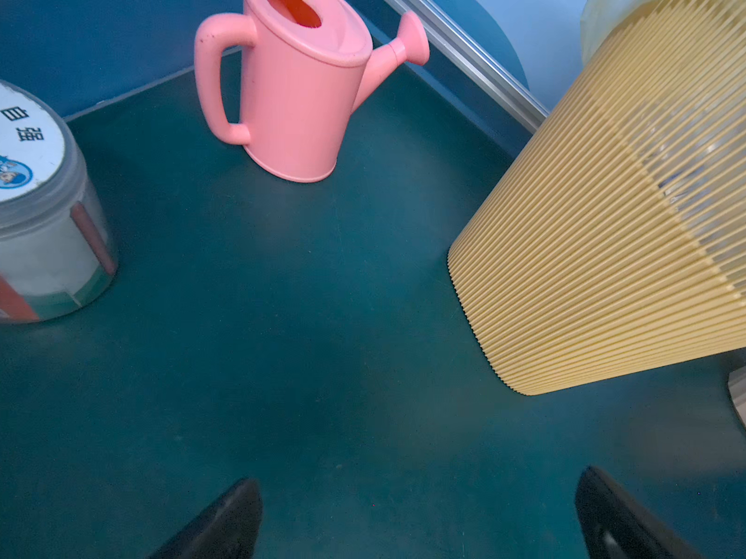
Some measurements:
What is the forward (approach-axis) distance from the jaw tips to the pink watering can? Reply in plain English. About 22.0 centimetres along the axis.
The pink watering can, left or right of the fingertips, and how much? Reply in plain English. My estimate is 7.0 centimetres to the left.
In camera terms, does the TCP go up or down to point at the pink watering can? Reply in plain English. Up, in the camera frame.
